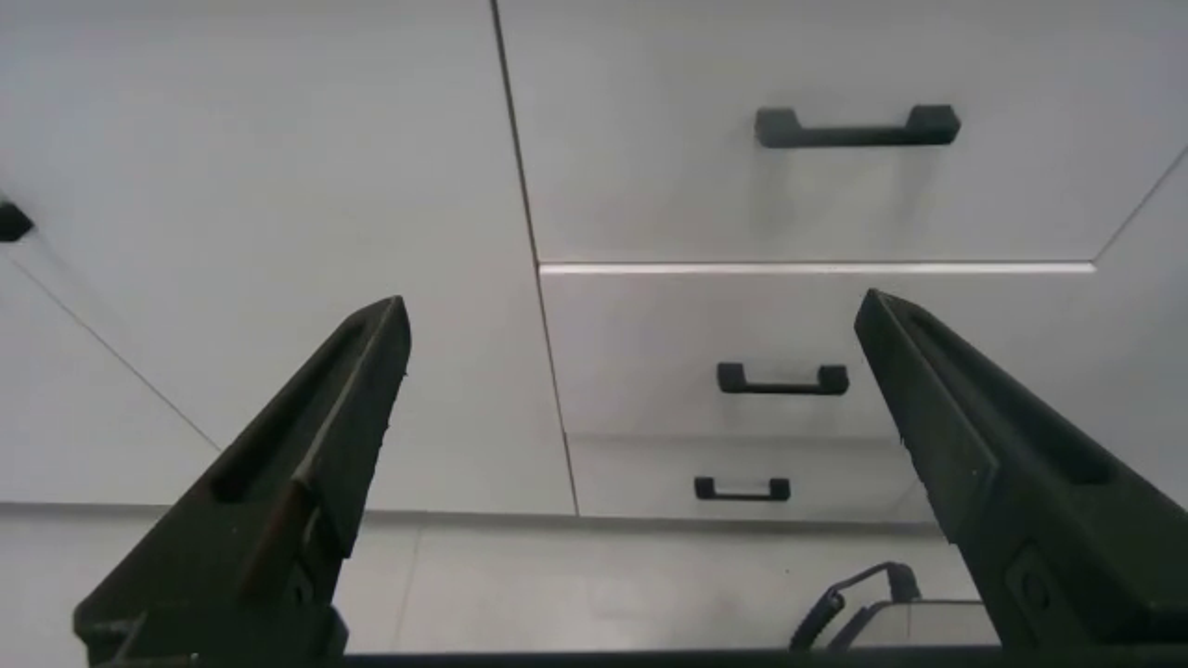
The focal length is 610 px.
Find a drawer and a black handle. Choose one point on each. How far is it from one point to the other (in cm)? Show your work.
Drawer: pixel (645, 77), depth ≈ 32.7 cm
Black handle: pixel (934, 123), depth ≈ 33.1 cm
Offset across the image ≈ 16.1 cm
Depth offset = 33.1 − 32.7 = 0.4 cm
Distance = √(offset across the image² + depth offset²) = √(16.1² + 0.4²) = 16.1 cm
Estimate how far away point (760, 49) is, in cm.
31.4
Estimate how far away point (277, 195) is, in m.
0.394
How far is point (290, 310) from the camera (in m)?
0.480
